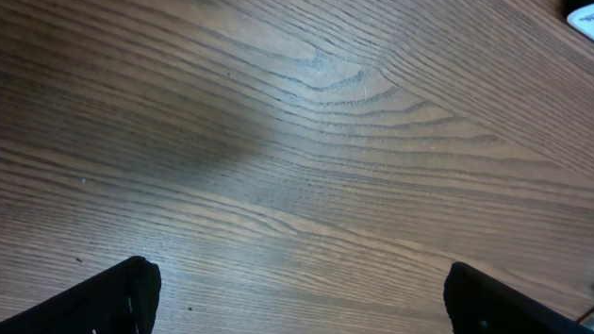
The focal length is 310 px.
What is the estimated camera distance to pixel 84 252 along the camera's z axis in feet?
0.711

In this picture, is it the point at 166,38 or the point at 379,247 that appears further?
the point at 379,247

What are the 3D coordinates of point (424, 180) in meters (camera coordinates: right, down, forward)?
(0.112, 0.012, 0.267)

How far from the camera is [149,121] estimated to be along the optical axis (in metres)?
0.199

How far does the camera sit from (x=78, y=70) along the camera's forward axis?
18.1 cm

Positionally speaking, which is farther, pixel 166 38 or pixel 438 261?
pixel 438 261

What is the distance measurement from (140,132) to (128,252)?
9.1 centimetres

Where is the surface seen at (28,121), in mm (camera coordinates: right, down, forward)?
(-161, -27, 183)

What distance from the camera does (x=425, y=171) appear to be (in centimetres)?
26.4

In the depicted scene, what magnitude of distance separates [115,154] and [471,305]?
0.210 meters

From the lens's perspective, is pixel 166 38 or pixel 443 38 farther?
pixel 443 38

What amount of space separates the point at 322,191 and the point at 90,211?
0.167 metres

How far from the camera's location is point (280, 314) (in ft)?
0.908

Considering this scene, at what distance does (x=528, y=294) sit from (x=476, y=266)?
0.104 meters

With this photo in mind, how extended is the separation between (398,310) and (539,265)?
0.180 m

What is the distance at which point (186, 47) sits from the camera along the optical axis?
190 millimetres

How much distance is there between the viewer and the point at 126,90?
190mm

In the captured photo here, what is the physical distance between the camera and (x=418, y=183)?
0.875 ft

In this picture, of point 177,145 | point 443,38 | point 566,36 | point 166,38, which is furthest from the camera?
point 566,36

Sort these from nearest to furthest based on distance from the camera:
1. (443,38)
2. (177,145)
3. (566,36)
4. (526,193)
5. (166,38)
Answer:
(166,38)
(177,145)
(443,38)
(566,36)
(526,193)

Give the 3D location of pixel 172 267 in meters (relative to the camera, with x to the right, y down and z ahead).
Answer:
(-0.097, 0.078, 0.236)

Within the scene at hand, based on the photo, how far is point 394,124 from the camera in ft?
0.794

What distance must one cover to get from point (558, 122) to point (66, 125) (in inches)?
15.73
